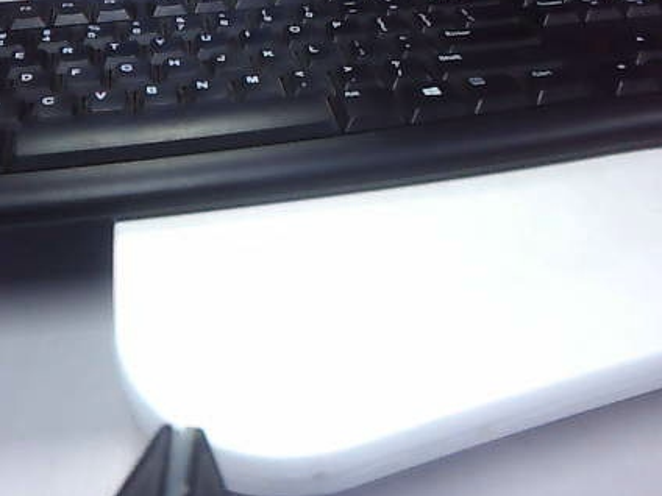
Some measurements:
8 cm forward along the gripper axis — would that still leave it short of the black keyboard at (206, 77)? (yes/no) Yes
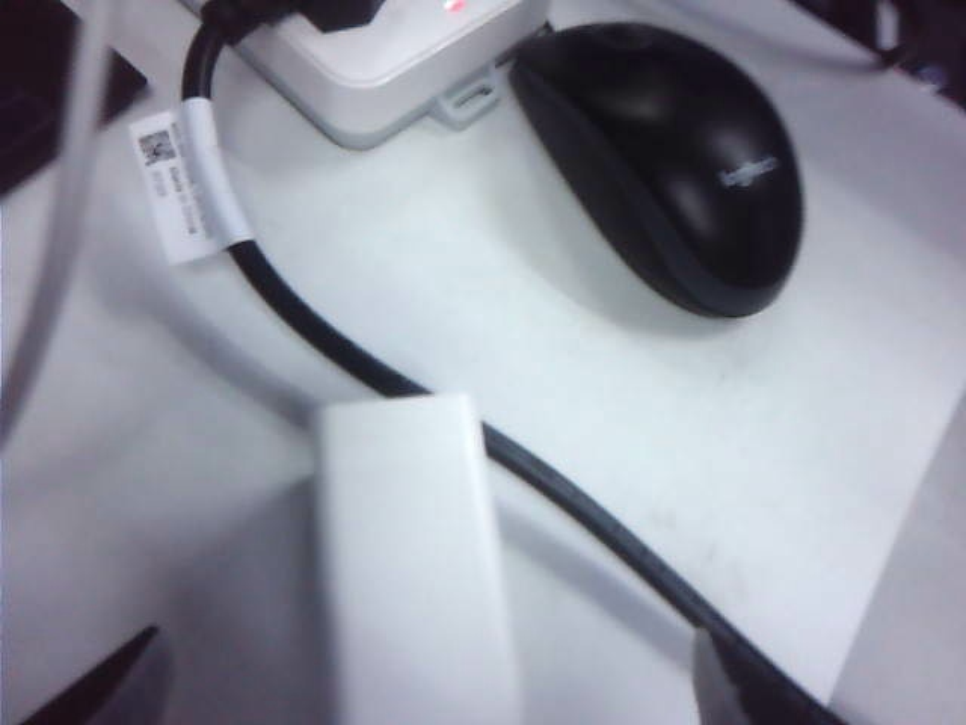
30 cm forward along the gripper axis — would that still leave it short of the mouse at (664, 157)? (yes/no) No
